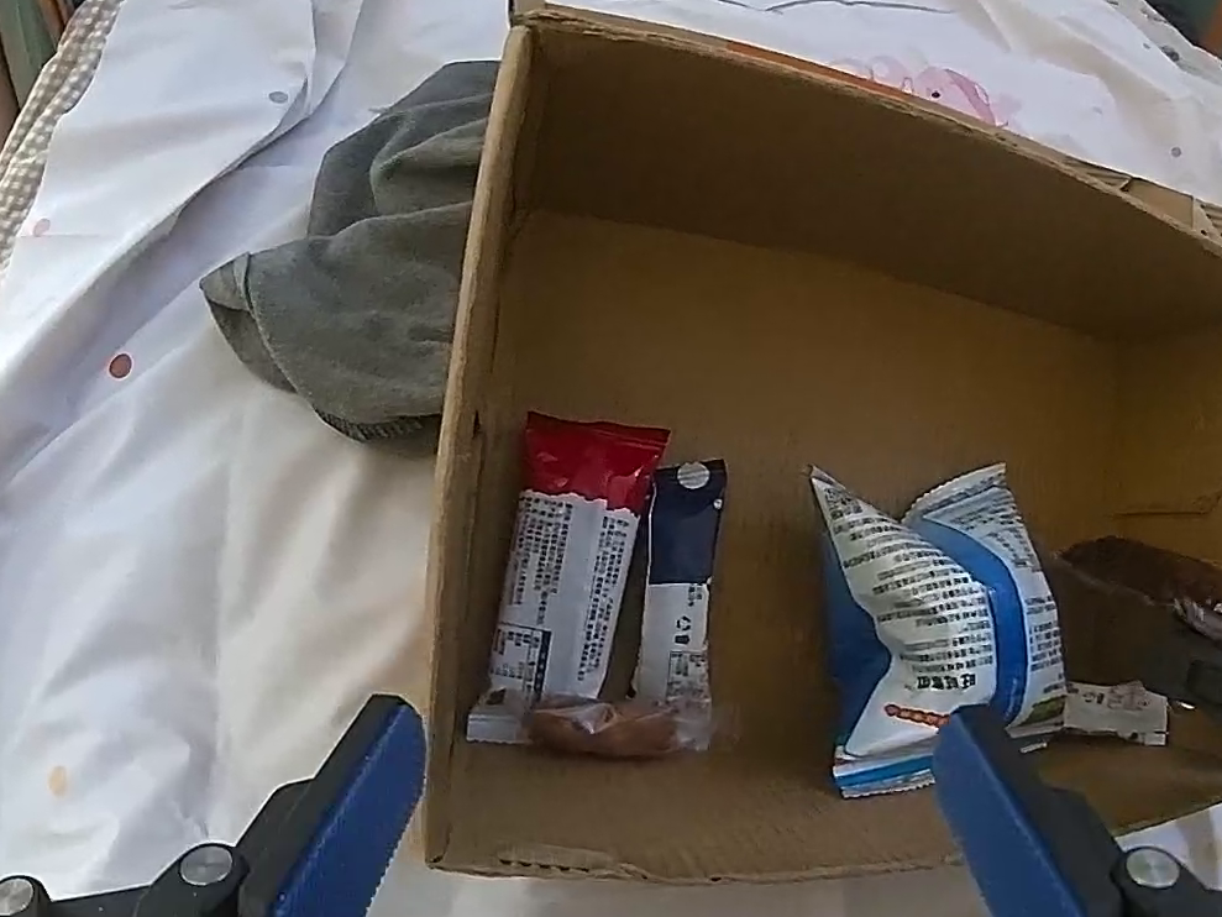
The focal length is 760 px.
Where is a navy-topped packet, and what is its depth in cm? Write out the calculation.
Position in the image: (680, 582)
Opposite edges: (670, 707), (689, 462)
Apparent size = √((689 - 670)² + (707 - 462)²) = 246 px
Physical size ≈ 7.7 cm
Depth = focal length · physical size / apparent size = 760 · 7.7 / 246 = 23.8 cm
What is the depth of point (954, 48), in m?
0.525
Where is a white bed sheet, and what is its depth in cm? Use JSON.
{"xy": [117, 520], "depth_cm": 21.5}
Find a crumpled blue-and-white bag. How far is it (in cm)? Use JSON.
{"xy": [933, 619], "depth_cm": 20.3}
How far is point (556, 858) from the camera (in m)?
0.143
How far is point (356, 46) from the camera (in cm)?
34.1
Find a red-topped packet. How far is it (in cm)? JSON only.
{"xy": [568, 570], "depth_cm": 22.3}
